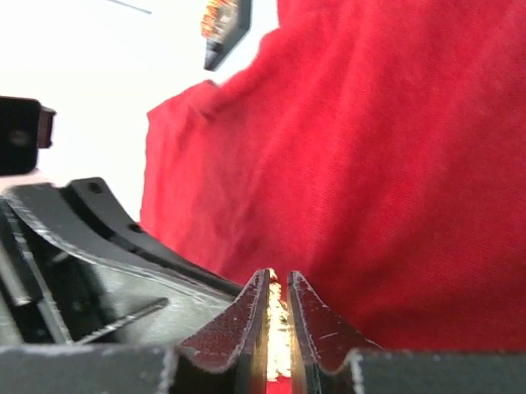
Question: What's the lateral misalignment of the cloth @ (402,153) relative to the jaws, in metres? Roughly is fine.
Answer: right by 0.04

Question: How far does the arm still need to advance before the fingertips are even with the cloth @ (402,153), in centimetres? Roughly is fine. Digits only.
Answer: 1

